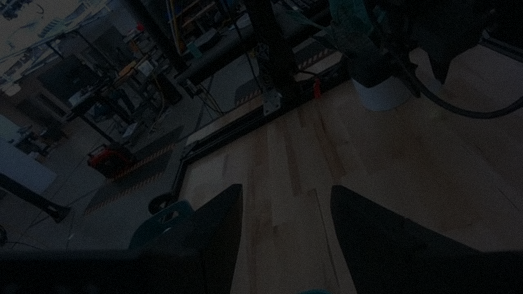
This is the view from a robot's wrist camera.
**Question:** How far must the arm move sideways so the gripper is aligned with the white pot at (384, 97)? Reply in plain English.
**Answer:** With respect to the gripper tips, the lateral displacement of the white pot at (384, 97) is 20.3 centimetres right.

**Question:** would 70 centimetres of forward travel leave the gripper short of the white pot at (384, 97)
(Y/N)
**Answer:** N

